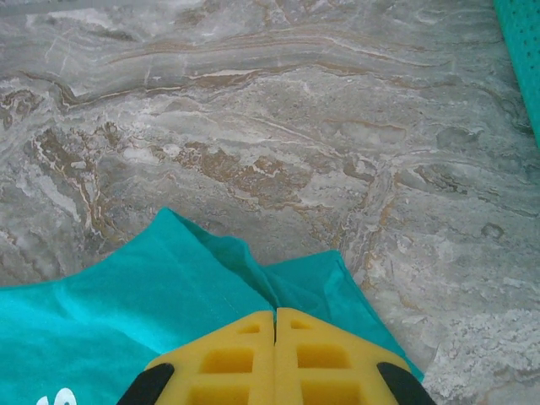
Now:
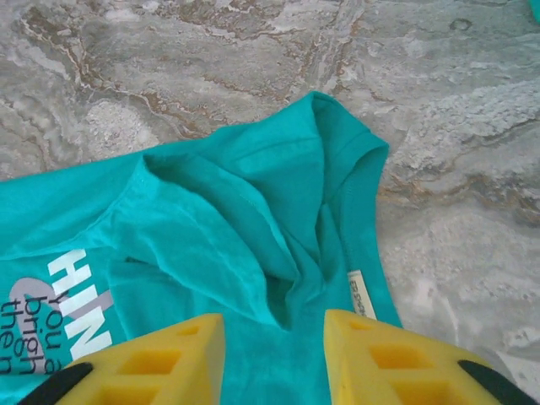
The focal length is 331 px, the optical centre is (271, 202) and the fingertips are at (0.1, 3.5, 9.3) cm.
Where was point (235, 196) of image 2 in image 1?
out of view
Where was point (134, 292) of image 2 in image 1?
out of view
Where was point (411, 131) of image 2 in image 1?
[441, 349]
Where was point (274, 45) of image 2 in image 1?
[300, 222]
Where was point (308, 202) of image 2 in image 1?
out of view
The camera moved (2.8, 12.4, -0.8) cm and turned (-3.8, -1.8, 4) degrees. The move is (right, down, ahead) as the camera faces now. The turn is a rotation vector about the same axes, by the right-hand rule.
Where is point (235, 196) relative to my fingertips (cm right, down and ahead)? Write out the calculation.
Same point in image 1: out of view, so can't triangulate
Depth: about 21.7 cm
Right of the camera = (x - centre x) * depth / focal length = (235 - 271) * 21.7 / 331 = -2.4 cm
Down from the camera = (y - centre y) * depth / focal length = (196 - 202) * 21.7 / 331 = -0.4 cm
Offset = (right, down, depth) - fingertips = (-2.4, -0.4, 21.7) - (0.1, 3.5, 9.3) = (-2.5, -3.9, 12.4) cm
If I closed now, would that point be between the fingertips? no
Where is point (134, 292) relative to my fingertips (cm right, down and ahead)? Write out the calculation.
Same point in image 1: out of view, so can't triangulate
Depth: about 22.0 cm
Right of the camera = (x - centre x) * depth / focal length = (134 - 271) * 22.0 / 331 = -9.1 cm
Down from the camera = (y - centre y) * depth / focal length = (292 - 202) * 22.0 / 331 = 6.0 cm
Offset = (right, down, depth) - fingertips = (-9.1, 6.0, 22.0) - (0.1, 3.5, 9.3) = (-9.2, 2.5, 12.7) cm
If I closed now, would that point be between the fingertips? no
